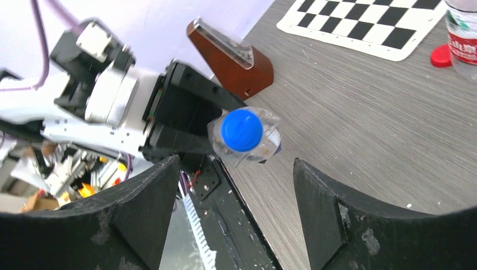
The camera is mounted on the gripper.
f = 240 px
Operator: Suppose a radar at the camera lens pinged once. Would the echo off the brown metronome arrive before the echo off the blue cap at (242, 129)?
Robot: no
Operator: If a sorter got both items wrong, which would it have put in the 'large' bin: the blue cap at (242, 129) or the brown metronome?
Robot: the blue cap
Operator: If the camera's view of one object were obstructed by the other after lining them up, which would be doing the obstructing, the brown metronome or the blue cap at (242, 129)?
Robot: the blue cap
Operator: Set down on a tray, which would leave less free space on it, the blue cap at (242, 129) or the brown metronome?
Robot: the brown metronome
